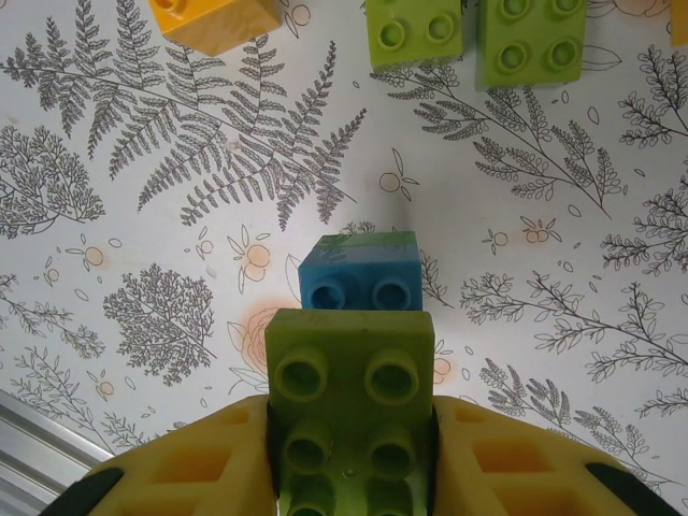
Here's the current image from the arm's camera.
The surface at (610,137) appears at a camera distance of 0.16 m.
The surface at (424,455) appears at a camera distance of 0.08 m.
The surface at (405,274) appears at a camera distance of 0.10 m.
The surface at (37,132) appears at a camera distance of 0.19 m.
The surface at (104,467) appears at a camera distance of 0.06 m.
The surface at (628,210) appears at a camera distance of 0.17 m.
